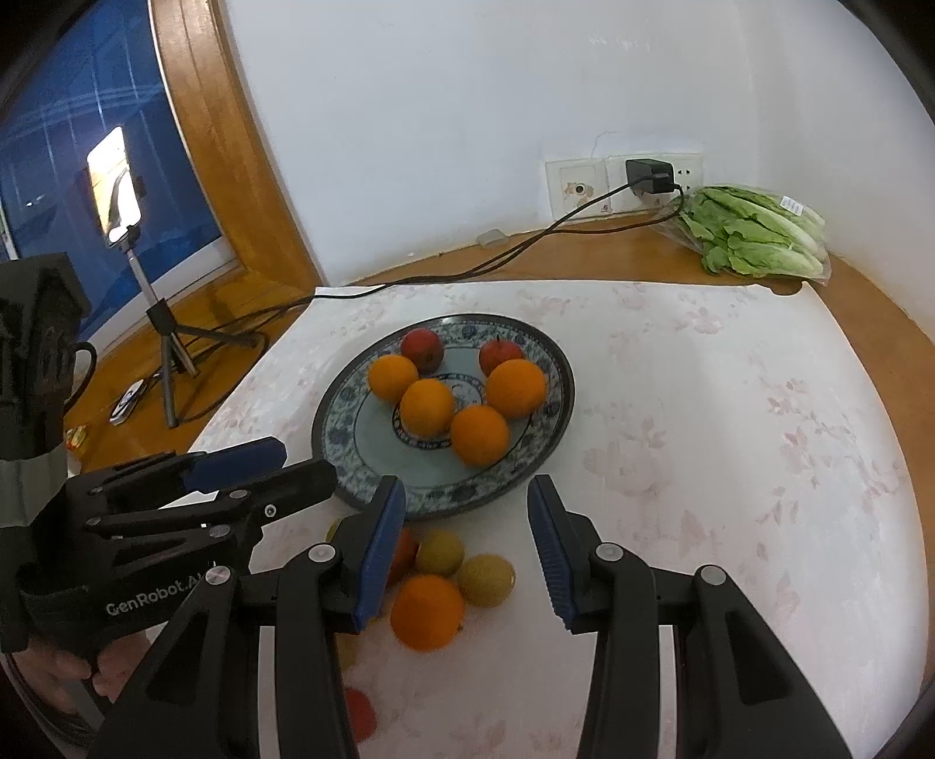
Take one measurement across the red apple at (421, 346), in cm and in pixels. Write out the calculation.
Real span ≈ 3.3 cm
Endpoints: (408, 333), (439, 365)
Span in the image = √((439 - 408)² + (365 - 333)²) = 45 px
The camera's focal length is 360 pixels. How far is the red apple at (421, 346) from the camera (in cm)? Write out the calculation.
Distance = focal length × real span / span in the image = 360 × 3.3 / 45 = 26.4 cm
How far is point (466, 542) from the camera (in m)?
0.174
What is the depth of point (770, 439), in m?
0.160
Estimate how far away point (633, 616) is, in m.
0.055
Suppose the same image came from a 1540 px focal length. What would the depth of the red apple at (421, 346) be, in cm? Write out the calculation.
Distance = focal length × real span / span in the image = 1540 × 3.3 / 45 = 112.9 cm
